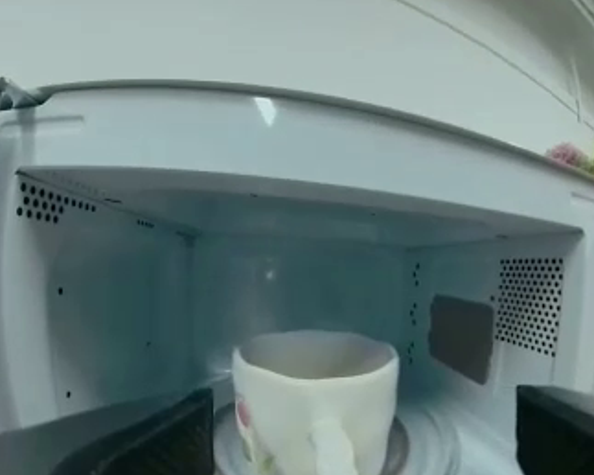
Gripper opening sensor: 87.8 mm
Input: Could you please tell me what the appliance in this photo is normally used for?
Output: Heating food and drinks
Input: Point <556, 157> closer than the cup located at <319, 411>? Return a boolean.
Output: False
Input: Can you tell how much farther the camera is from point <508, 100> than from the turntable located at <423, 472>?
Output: 0.973 m.
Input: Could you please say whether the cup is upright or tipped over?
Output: Upright
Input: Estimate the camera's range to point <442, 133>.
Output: 0.104 m.
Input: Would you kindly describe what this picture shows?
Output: A white cup with a painted floral design sits inside an open white microwave, with dark gripper fingers visible at the lower edges.
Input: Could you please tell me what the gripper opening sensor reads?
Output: The gripper opening sensor reads 87.8 mm.
